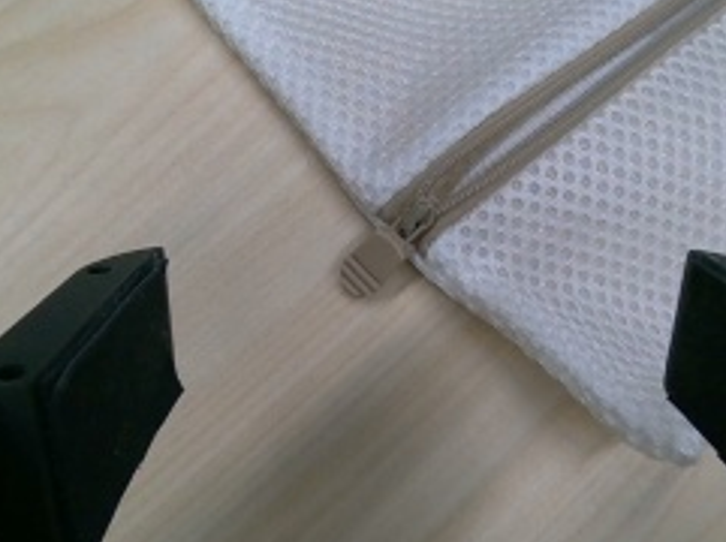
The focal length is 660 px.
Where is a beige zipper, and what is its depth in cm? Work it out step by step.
Location: (552, 109)
Endpoints: (554, 69), (588, 112)
Size in pixels = √((588 - 554)² + (112 - 69)²) = 55 px
Real size ≈ 1.4 cm
Distance from the camera = focal length · real size / size in pixels = 660 · 1.4 / 55 = 16.8 cm
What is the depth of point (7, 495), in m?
0.068
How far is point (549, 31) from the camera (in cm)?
17.0
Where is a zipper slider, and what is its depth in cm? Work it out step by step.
Location: (375, 263)
Endpoints: (345, 291), (435, 201)
Size in pixels = √((435 - 345)² + (291 - 201)²) = 127 px
Real size ≈ 3.0 cm
Distance from the camera = focal length · real size / size in pixels = 660 · 3.0 / 127 = 15.6 cm
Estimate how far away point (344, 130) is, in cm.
15.9
